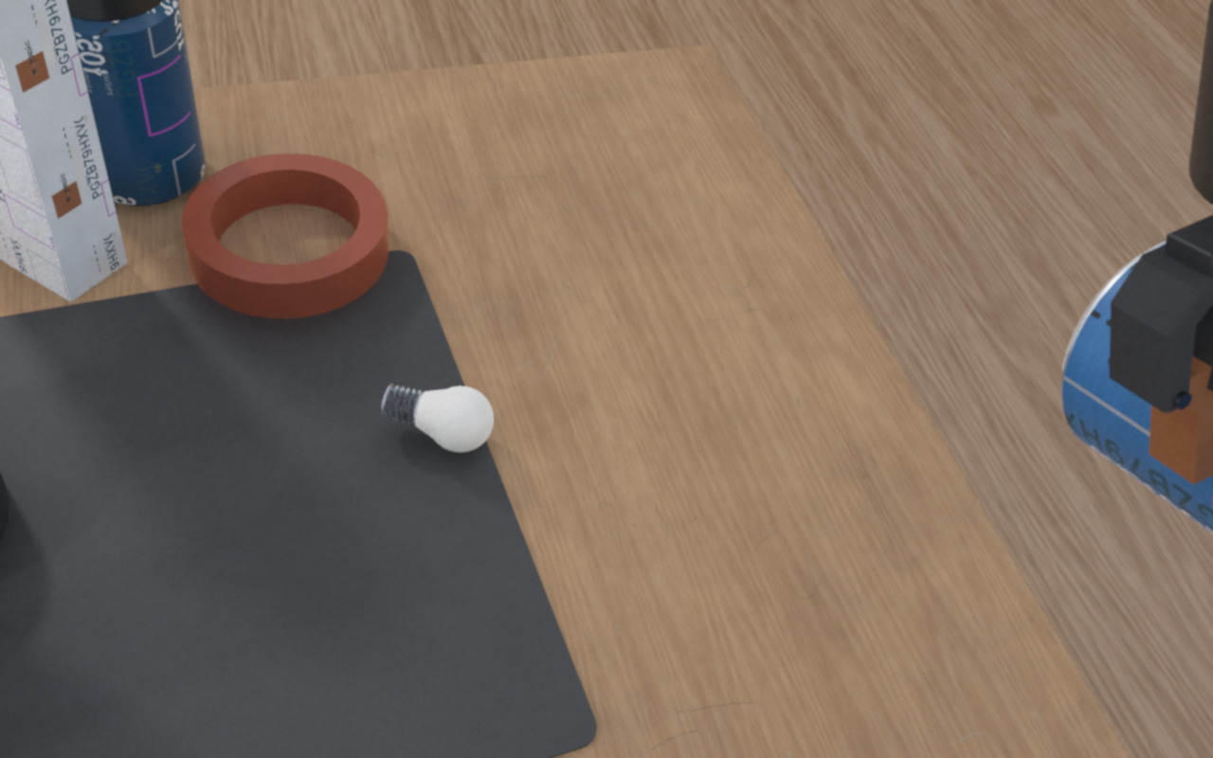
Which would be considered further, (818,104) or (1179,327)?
(818,104)

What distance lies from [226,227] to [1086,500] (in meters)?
1.305

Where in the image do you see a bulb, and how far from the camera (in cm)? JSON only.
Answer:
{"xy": [443, 414], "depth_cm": 59.6}

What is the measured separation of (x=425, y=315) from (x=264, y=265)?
8.4 cm

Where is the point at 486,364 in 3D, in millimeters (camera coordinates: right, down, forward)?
(-60, -7, 657)

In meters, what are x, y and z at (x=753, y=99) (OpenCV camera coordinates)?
(0.251, -0.475, 2.231)

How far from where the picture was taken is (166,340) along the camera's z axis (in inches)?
25.45

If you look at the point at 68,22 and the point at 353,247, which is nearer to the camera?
the point at 68,22

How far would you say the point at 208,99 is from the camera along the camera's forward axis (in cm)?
78.3

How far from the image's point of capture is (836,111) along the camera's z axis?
2.230 meters

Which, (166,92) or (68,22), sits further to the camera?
(166,92)

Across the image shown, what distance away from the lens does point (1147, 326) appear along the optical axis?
31.0 cm

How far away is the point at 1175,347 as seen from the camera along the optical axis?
12.10 inches

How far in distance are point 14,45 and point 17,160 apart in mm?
63

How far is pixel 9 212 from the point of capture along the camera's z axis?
0.637 meters

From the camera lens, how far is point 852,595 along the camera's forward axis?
22.92 inches

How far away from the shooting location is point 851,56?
2351mm

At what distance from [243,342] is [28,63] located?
0.526 ft
